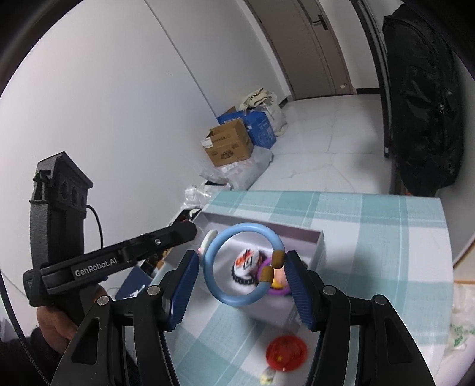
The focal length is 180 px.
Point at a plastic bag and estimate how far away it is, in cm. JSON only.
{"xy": [241, 175], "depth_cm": 105.2}
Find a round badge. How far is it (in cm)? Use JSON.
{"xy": [286, 354], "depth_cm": 13.2}
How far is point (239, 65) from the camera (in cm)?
137.0
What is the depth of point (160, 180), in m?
0.989
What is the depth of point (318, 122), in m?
1.375
